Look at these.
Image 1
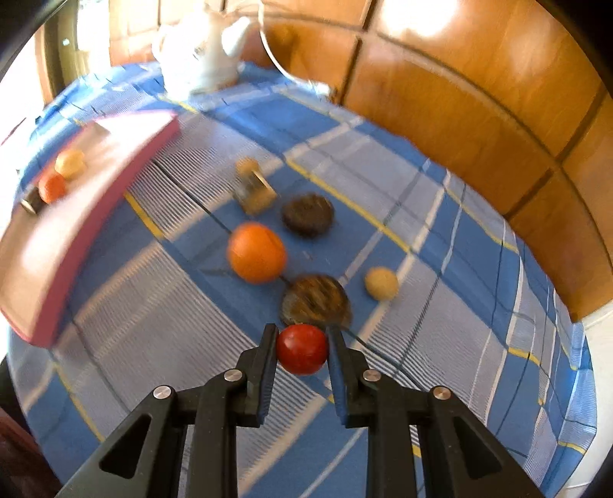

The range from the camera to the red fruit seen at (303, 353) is 101 mm.
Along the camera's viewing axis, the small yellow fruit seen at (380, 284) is 187 mm out.
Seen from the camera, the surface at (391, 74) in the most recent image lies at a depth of 279 mm.
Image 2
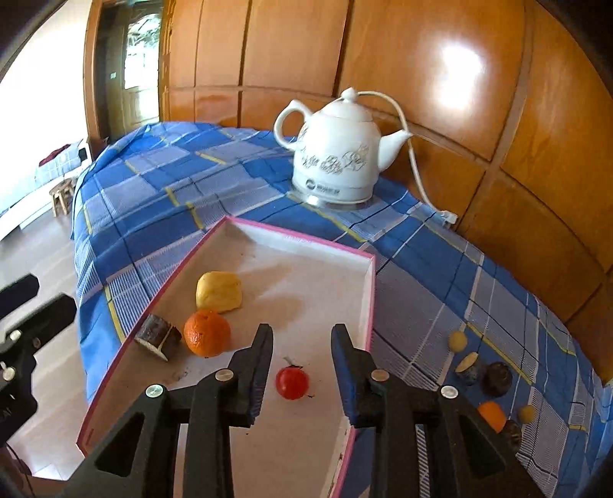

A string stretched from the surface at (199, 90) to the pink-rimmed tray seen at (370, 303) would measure 1084 mm.
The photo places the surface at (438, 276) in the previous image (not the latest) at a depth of 217 mm.
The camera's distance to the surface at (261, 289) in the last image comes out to 240 mm.
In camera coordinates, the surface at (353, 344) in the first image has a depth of 173 mm.
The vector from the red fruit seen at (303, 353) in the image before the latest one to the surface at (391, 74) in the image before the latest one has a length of 437 mm.
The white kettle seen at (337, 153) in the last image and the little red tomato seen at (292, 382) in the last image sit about 298 mm from each other.
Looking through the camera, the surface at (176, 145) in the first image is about 235 mm away.
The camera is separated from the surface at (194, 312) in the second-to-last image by 160 mm.
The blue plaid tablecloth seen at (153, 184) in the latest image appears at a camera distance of 388 mm.
